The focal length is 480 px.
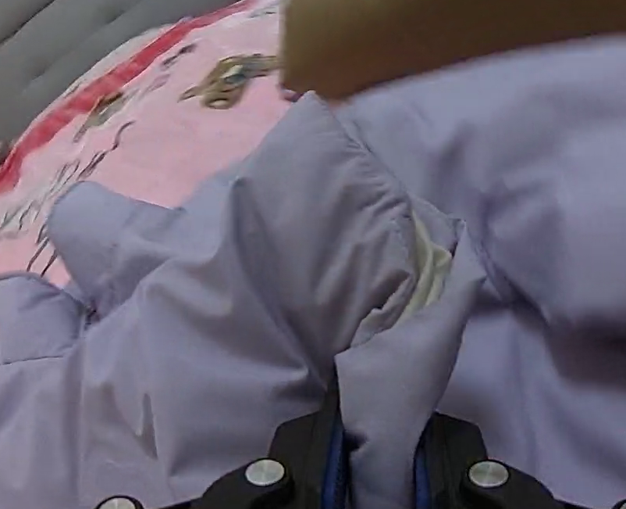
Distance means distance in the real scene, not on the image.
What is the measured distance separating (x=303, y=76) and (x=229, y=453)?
37.4 cm

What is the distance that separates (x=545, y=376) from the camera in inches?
5.97

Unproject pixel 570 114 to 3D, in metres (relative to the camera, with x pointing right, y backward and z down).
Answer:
(0.112, -0.184, -0.063)

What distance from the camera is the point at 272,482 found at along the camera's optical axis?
7.4cm

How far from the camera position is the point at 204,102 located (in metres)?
0.634

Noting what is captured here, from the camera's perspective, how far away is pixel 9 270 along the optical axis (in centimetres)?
57.9

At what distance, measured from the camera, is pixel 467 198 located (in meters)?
0.216

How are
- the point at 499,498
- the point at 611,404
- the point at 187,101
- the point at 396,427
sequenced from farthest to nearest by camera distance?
the point at 187,101
the point at 611,404
the point at 396,427
the point at 499,498

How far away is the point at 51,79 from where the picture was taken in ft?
4.464

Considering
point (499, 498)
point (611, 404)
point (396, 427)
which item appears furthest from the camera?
point (611, 404)

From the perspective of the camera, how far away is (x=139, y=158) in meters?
0.600

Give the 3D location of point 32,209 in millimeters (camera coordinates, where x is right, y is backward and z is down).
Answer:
(-497, -738, -79)

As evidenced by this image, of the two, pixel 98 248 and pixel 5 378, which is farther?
pixel 98 248

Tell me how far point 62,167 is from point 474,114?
2.772ft

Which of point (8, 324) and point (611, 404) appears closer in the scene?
point (611, 404)

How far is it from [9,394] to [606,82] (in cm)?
35.9

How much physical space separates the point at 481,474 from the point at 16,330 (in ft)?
1.083

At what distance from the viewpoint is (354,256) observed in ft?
0.407

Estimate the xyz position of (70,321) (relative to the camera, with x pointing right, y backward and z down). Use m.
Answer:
(-0.168, -0.298, 0.044)

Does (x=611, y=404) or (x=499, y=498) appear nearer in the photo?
(x=499, y=498)

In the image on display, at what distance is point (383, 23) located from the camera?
14.04 inches

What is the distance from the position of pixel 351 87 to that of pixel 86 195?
249mm

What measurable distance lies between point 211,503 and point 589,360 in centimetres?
13.6
